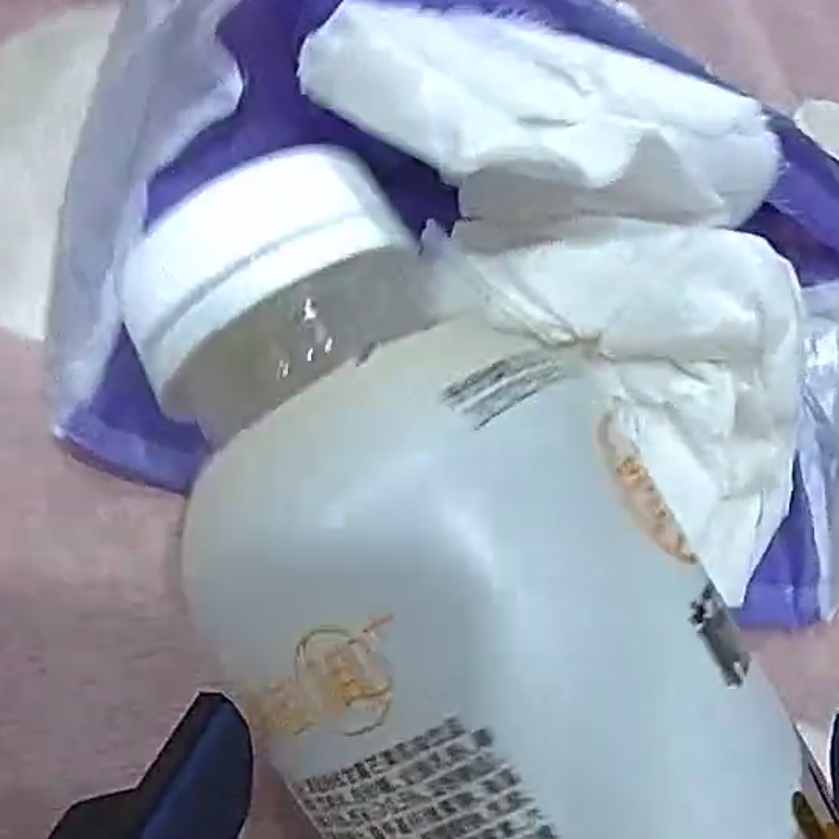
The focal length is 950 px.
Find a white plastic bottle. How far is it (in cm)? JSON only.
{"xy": [468, 633], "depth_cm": 9.6}
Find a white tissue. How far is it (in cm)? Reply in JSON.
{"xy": [537, 123], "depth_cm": 11.4}
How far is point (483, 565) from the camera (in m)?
0.097
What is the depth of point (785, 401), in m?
0.151
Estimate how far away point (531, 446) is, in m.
0.103
